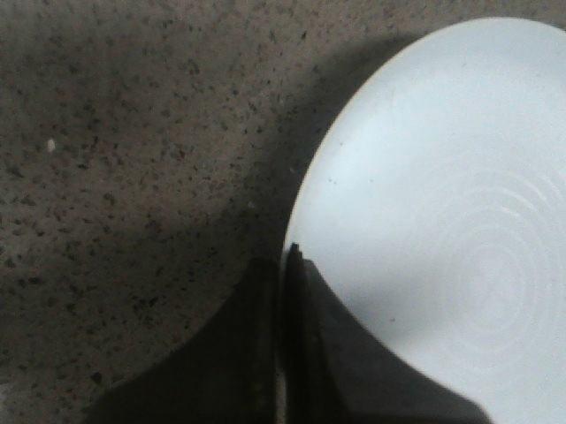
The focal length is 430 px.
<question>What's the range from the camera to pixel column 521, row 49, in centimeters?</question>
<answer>17.1</answer>
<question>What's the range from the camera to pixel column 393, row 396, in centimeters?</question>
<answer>6.2</answer>
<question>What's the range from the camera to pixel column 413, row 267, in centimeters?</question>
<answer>16.4</answer>
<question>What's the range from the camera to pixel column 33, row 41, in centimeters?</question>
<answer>13.1</answer>
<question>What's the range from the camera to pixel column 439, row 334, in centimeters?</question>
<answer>16.8</answer>
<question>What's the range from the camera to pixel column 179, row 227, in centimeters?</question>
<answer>14.2</answer>
